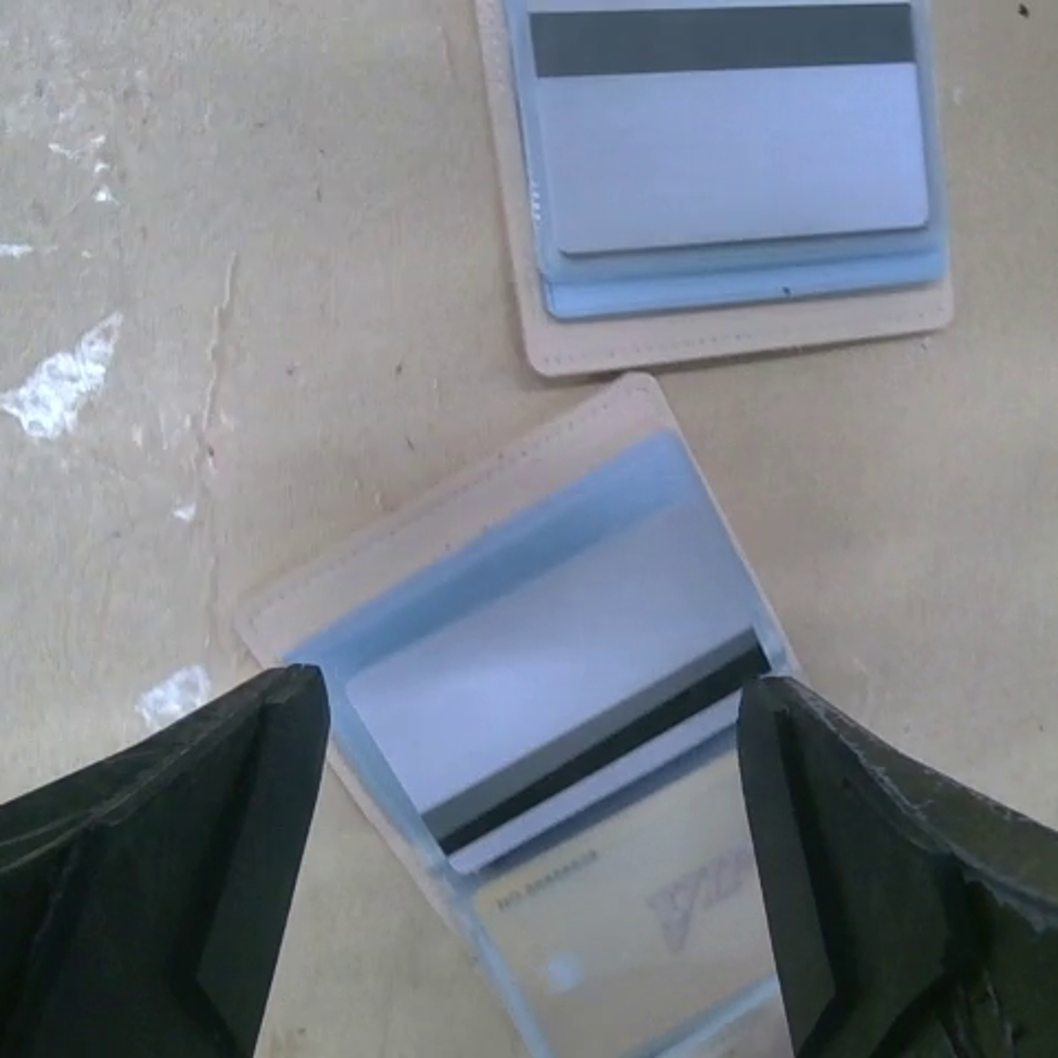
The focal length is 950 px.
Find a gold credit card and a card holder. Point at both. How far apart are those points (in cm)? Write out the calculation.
Gold credit card: pixel (622, 920), depth ≈ 22.3 cm
Card holder: pixel (536, 627), depth ≈ 20.8 cm
Offset in the image plane ≈ 7.3 cm
Depth offset = 22.3 - 20.8 = 1.5 cm
Straight-line distance = √(offset in the image plane² + depth offset²) = √(7.3² + 1.5²) = 7.5 cm
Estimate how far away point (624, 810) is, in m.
0.22
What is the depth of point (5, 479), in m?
0.19
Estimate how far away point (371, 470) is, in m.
0.21
